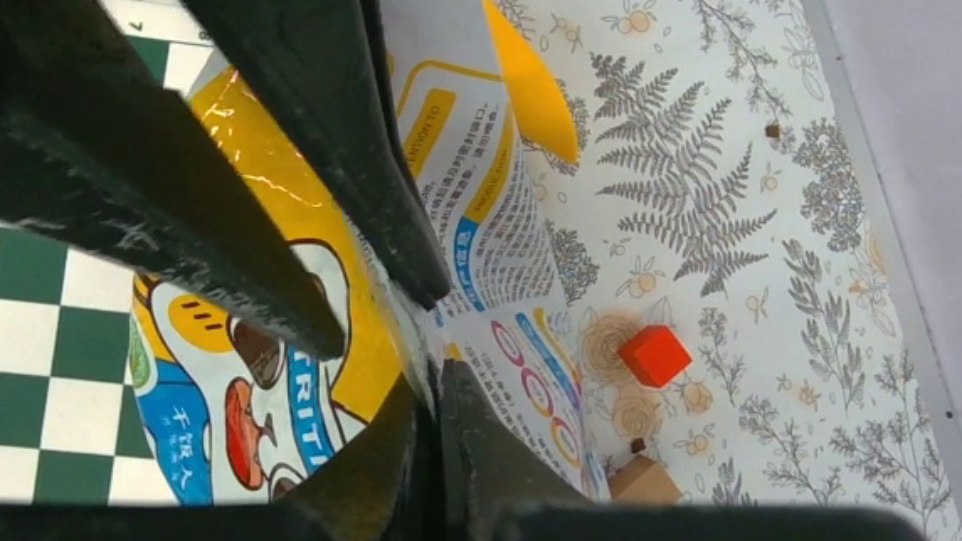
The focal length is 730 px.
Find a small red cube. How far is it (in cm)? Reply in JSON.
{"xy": [656, 355], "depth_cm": 39.3}
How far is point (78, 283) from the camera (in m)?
0.378
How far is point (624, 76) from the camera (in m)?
0.427
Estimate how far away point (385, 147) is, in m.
0.103
